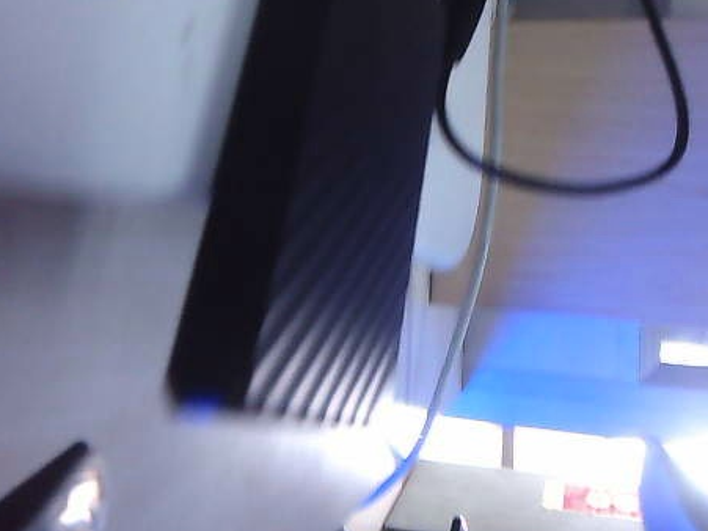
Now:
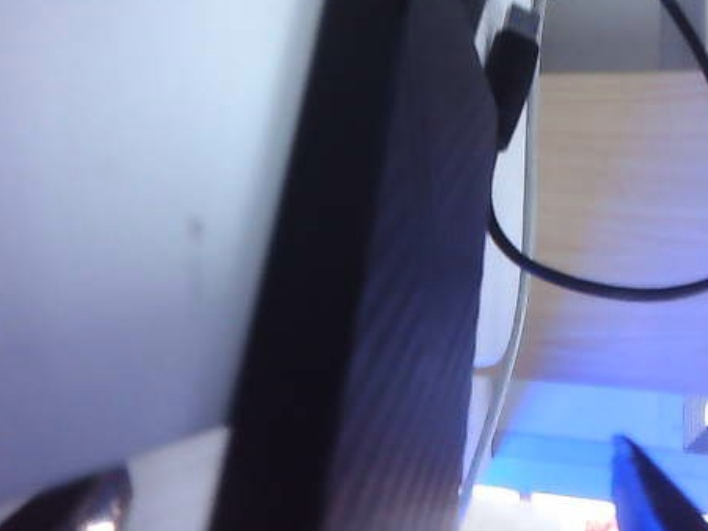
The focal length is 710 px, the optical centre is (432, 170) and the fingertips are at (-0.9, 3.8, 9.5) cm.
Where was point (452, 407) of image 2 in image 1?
[395, 255]
